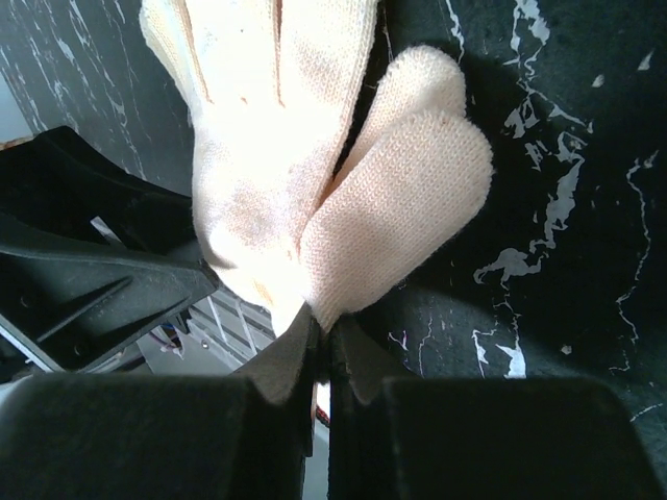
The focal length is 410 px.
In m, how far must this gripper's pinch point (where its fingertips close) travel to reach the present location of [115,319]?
0.10

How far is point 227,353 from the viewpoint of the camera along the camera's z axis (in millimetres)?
353

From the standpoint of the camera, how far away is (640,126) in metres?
0.08

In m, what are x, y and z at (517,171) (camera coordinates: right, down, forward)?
(0.048, -0.022, 0.106)

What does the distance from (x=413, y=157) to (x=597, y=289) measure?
0.06 meters

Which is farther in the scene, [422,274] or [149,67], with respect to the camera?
[149,67]

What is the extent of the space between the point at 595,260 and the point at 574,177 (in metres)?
0.02

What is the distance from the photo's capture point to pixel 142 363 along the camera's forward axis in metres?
0.76

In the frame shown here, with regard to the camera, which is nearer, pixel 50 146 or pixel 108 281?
pixel 108 281

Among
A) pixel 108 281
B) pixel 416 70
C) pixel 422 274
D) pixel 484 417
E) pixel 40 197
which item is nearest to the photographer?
pixel 484 417

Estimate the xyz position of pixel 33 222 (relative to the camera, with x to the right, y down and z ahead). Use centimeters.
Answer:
(-14.7, -1.6, 19.8)

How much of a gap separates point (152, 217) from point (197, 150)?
61mm

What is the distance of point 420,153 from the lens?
0.336 ft

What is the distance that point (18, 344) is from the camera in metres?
0.17

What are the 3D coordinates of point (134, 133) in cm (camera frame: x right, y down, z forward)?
(-14.1, -8.5, 28.7)

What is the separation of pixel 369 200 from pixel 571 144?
1.98 inches

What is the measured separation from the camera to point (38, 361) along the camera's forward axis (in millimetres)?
174

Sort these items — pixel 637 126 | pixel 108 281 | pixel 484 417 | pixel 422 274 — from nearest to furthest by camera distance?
pixel 484 417
pixel 637 126
pixel 422 274
pixel 108 281

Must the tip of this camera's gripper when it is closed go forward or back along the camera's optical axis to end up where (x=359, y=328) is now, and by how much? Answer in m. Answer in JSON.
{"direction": "back", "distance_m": 0.039}

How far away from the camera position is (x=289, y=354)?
3.55 inches

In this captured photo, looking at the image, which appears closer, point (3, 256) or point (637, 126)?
point (637, 126)

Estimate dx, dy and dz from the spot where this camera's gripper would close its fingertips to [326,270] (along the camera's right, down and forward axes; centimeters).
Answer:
(0.0, -1.5, -2.9)

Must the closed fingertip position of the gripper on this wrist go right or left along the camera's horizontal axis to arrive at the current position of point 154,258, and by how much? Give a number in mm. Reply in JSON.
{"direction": "left", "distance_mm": 72}

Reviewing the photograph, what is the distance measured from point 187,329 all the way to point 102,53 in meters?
0.25

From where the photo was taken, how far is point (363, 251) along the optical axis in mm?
118

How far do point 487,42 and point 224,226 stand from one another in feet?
0.38

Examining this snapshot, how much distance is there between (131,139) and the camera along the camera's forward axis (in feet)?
0.97
